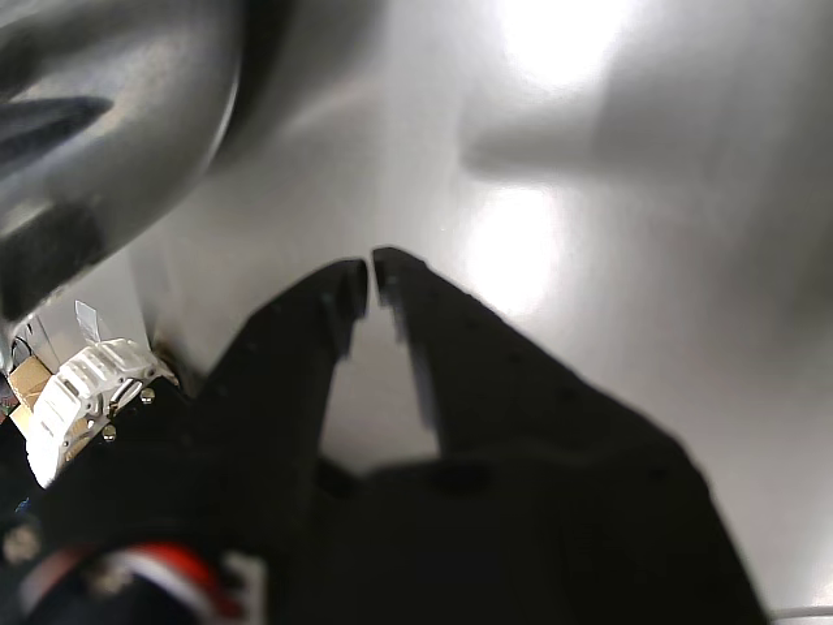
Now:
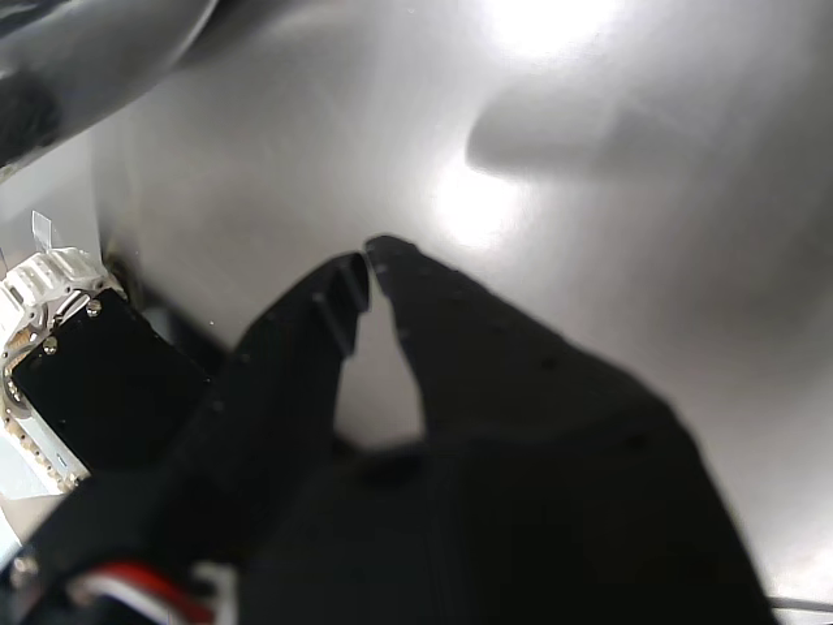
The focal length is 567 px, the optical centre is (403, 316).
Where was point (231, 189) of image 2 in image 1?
[270, 281]
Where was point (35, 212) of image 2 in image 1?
[79, 302]
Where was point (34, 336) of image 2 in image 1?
[91, 423]
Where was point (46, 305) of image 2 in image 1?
[100, 395]
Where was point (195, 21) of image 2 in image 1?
[218, 132]
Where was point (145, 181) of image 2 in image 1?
[186, 275]
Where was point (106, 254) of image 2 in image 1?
[153, 342]
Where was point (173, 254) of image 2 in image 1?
[221, 341]
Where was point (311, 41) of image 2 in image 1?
[329, 141]
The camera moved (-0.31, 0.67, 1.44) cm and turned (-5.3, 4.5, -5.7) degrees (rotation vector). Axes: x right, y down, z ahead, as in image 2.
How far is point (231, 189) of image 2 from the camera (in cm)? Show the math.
Same point in image 1: (270, 281)
Lens distortion: too large to triangulate
Depth by eye: about 18.7 cm
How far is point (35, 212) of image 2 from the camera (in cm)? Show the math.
Same point in image 1: (79, 302)
Lens distortion: too large to triangulate
Depth by eye: about 31.6 cm
